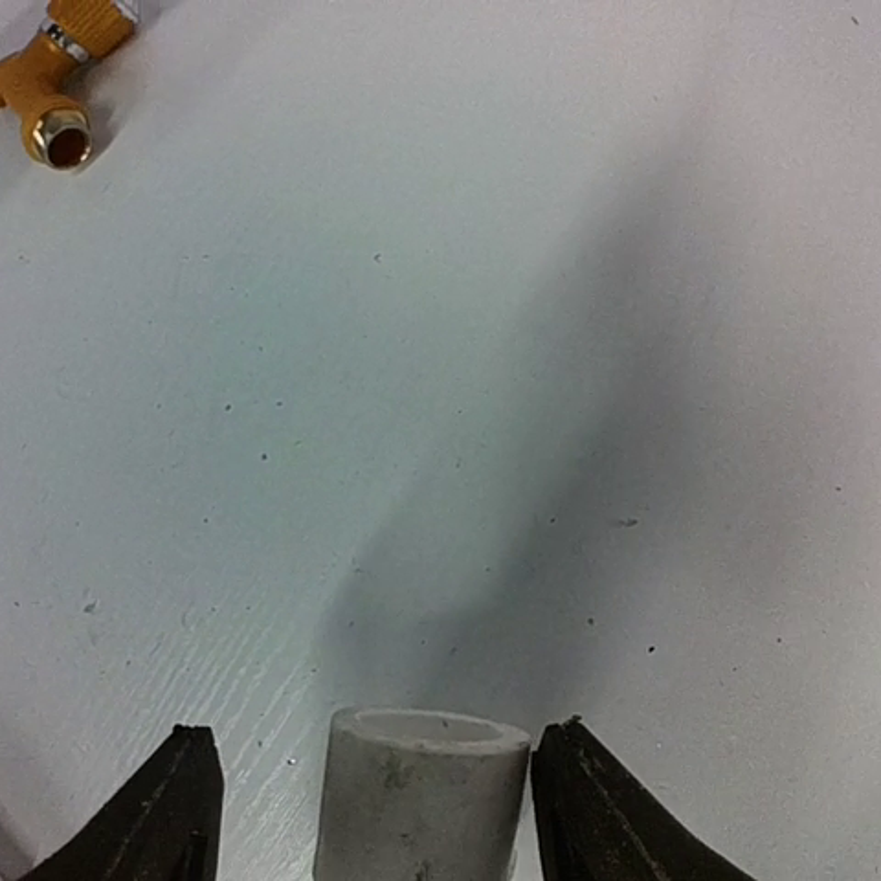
Moving the orange faucet at (81, 32) over to the white pipe fitting at (423, 788) requires a horizontal shift in the frame to the right.
Vertical direction in the photo, the orange faucet at (81, 32) to the white pipe fitting at (423, 788): down.
the orange faucet at (81, 32) is the destination; in depth from the camera, the white pipe fitting at (423, 788) goes farther
